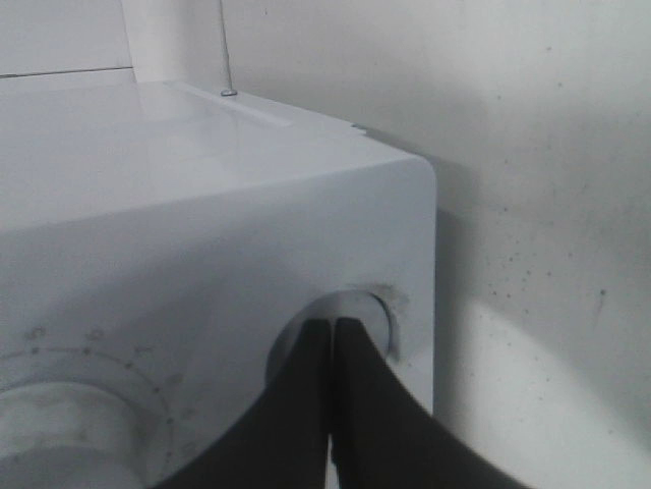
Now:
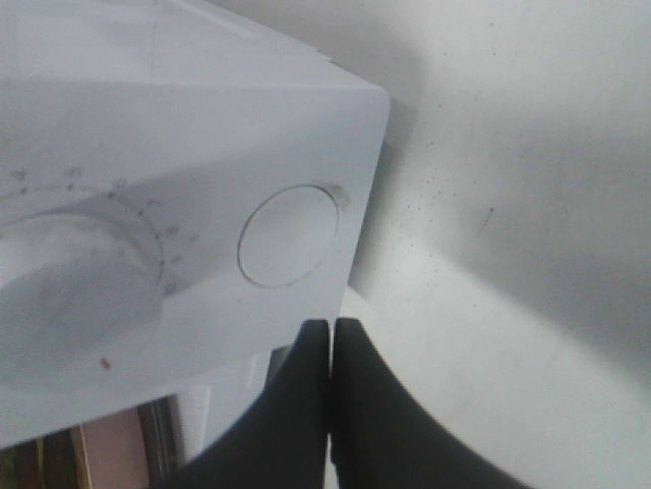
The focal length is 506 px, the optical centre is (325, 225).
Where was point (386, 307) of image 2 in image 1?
[494, 425]
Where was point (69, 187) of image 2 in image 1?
[34, 351]
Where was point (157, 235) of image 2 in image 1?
[156, 387]
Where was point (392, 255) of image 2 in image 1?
[488, 356]
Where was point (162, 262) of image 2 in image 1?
[171, 417]
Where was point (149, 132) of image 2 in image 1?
[117, 272]
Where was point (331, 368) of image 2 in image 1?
on the gripper
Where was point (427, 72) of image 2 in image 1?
[482, 125]
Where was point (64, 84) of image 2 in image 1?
[1, 239]
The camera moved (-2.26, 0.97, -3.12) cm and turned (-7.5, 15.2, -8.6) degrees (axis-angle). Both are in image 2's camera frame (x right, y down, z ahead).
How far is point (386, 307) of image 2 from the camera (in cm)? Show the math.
Match in image 1: (494, 425)
Lens distortion: small
With the camera's turn undone = (494, 425) rotated by (7.5, -15.2, 8.6) degrees = (326, 356)
Parallax in x = 326 - 386 = -60 px
Pixels from centre = 326 - 325 = 1 px
Depth = (focal length * move right - pixels from centre * move ahead) / parallax = (506 * (-2.26) - 1 * (-3.12)) / (-60) = (-1143.56 - (-3.12)) / (-60) = -1140.44 / (-60) = 19.0 cm
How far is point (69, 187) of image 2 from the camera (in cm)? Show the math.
Match in image 1: (34, 351)
Lens distortion: small
With the camera's turn undone = (34, 351) rotated by (7.5, -15.2, 8.6) degrees = (-188, 238)
Parallax in x = -188 - 69 = -257 px
Pixels from centre = -188 - 325 = -513 px
Depth = (focal length * move right - pixels from centre * move ahead) / parallax = (506 * (-2.26) - (-513) * (-3.12)) / (-257) = (-1143.56 - 1600.56) / (-257) = -2744.12 / (-257) = 10.7 cm
